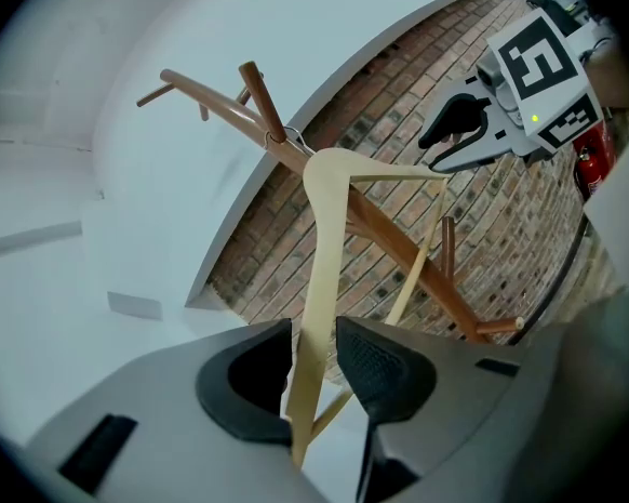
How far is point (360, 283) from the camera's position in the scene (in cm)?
51.8

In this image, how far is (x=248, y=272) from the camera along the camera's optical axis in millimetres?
588

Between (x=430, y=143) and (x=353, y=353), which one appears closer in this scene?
(x=353, y=353)

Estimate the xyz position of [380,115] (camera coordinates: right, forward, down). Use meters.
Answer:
(0.200, 0.374, -0.401)

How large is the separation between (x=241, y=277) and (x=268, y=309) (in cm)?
16.5

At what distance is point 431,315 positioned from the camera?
0.50 m

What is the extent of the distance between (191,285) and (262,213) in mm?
355

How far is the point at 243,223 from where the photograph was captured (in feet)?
1.77

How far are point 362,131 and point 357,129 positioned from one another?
17 mm

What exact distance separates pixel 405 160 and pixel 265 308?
2.315 ft

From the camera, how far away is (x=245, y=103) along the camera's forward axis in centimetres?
17.7

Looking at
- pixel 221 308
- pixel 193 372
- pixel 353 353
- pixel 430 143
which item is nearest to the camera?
pixel 193 372

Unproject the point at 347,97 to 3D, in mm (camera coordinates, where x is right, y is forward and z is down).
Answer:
(103, 374, -465)

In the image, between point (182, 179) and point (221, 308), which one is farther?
point (221, 308)

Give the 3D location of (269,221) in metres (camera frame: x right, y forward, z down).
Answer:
(-0.148, 0.521, -0.100)

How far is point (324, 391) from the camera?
0.62 meters

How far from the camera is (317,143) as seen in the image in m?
0.43

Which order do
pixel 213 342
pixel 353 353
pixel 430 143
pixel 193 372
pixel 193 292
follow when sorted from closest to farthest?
pixel 193 372 < pixel 213 342 < pixel 353 353 < pixel 430 143 < pixel 193 292

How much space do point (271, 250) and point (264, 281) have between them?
12.8 centimetres

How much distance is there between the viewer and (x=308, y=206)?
0.48 meters

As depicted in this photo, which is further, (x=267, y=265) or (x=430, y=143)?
(x=267, y=265)

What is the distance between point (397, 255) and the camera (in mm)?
175

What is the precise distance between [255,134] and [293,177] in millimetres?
316
